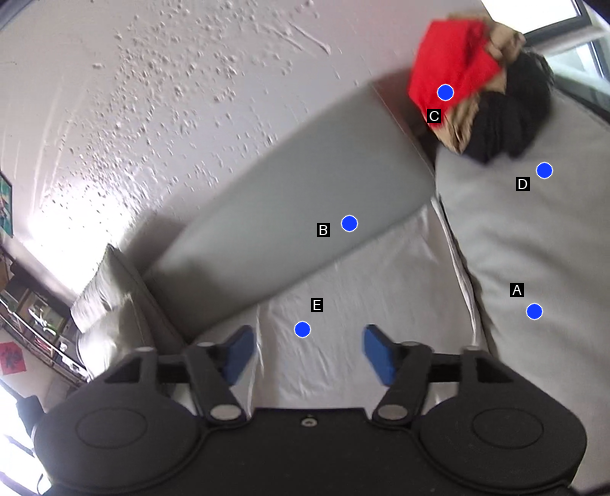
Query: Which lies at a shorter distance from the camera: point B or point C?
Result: Point C
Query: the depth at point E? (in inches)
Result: 22.1 inches
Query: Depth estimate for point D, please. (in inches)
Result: 10.6 inches
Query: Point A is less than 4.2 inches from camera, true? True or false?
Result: False
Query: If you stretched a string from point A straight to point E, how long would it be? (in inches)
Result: 16.7 inches
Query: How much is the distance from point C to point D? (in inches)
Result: 8.3 inches
